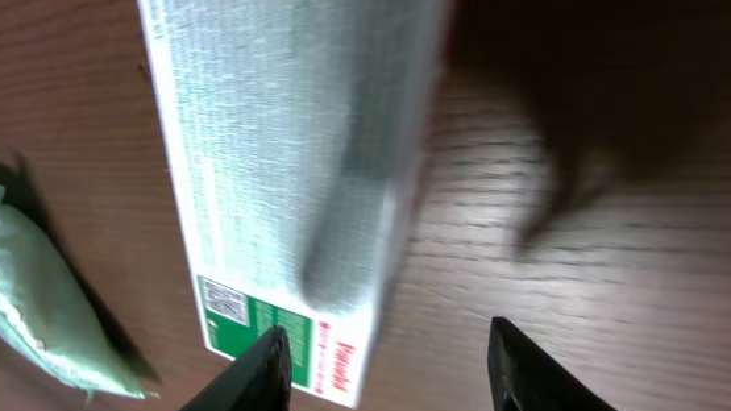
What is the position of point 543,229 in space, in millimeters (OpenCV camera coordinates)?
(41, 6, 98)

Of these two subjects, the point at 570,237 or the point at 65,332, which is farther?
the point at 65,332

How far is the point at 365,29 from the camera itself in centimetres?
9.0

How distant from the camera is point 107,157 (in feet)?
0.485

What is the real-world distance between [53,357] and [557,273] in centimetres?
21.3

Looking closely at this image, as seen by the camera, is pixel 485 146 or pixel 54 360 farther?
pixel 54 360

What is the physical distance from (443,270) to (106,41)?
0.113 metres

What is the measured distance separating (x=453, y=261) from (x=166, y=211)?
0.101 meters

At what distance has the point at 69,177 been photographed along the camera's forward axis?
16.3 centimetres

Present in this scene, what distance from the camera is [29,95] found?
0.483 ft

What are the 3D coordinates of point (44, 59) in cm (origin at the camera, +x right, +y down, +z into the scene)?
(-10.0, -4.5, 13.5)

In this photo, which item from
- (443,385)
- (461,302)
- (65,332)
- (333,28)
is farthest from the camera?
(65,332)

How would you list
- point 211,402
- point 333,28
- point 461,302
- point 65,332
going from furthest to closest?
point 65,332 → point 461,302 → point 333,28 → point 211,402

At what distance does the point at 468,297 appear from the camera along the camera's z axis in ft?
0.384

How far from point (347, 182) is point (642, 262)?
0.234 feet

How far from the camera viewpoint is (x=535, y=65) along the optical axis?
81mm

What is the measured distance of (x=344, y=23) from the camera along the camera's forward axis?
91 mm

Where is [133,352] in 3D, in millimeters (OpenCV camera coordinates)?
(-119, 76, 224)

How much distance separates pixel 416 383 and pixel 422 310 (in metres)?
0.035

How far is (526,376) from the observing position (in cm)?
6.9

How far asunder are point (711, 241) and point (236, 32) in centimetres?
11.3

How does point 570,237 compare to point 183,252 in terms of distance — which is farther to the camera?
point 183,252

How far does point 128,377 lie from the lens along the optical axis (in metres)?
0.216
